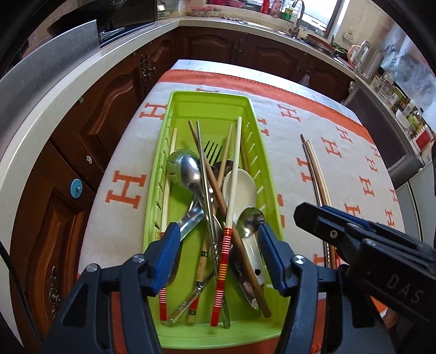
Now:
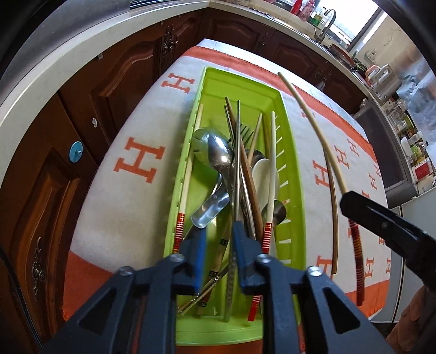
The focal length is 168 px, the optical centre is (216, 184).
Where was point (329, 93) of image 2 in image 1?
[314, 85]
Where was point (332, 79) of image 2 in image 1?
[315, 70]
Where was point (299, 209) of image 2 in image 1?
[275, 214]
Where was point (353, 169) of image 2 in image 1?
[346, 156]
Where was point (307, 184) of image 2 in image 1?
[292, 183]
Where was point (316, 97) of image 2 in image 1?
[297, 93]
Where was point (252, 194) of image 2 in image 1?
[221, 206]
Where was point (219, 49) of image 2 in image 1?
[192, 68]
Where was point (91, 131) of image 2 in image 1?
[87, 168]
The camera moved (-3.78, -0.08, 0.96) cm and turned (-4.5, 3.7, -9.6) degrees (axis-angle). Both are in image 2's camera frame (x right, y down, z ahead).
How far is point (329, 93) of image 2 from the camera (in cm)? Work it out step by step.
Match in image 1: (314, 85)
Lens distortion: too large to triangulate
Depth ~ 74.9 cm
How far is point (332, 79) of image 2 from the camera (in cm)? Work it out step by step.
Match in image 1: (315, 70)
Lens distortion: too large to triangulate
Depth ~ 65.6 cm
